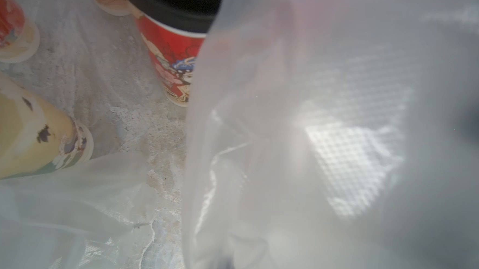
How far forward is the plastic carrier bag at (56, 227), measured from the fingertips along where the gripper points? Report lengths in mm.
Close to 91 millimeters.
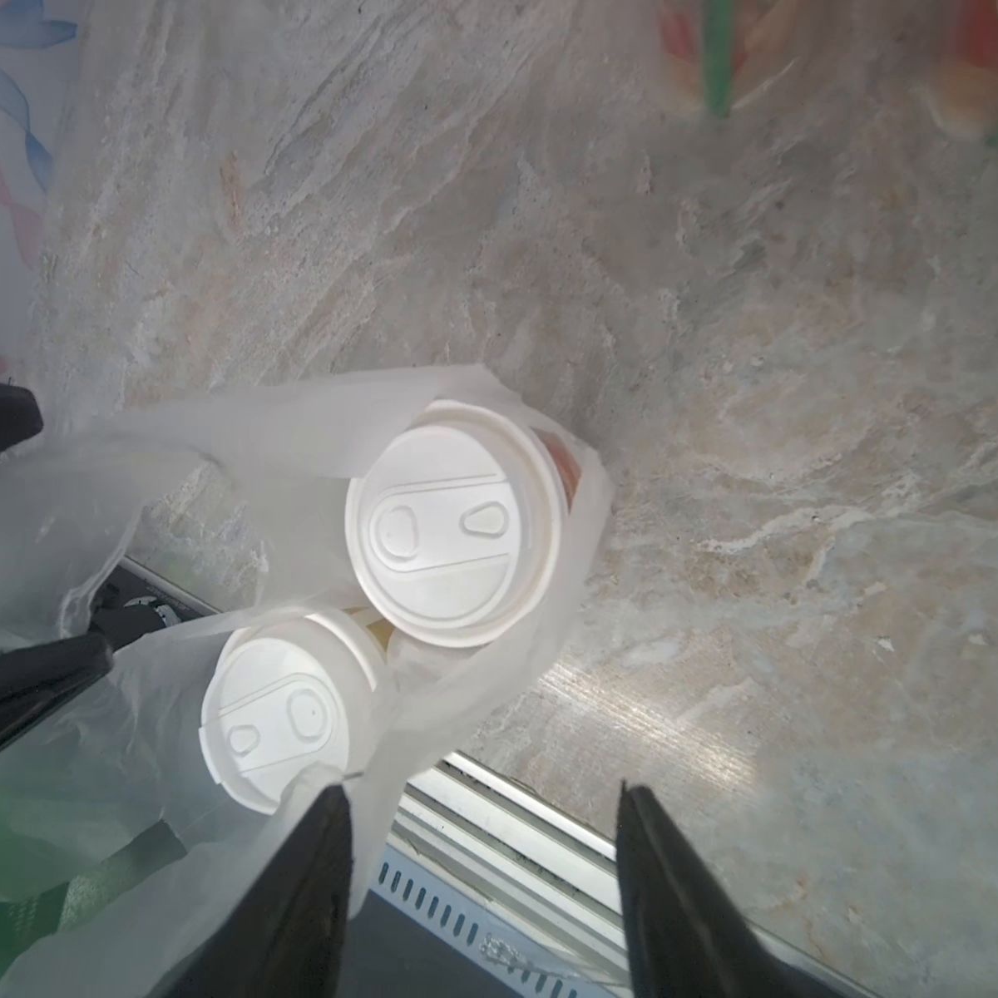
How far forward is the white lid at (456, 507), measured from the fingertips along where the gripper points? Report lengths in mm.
Close to 116 millimeters.
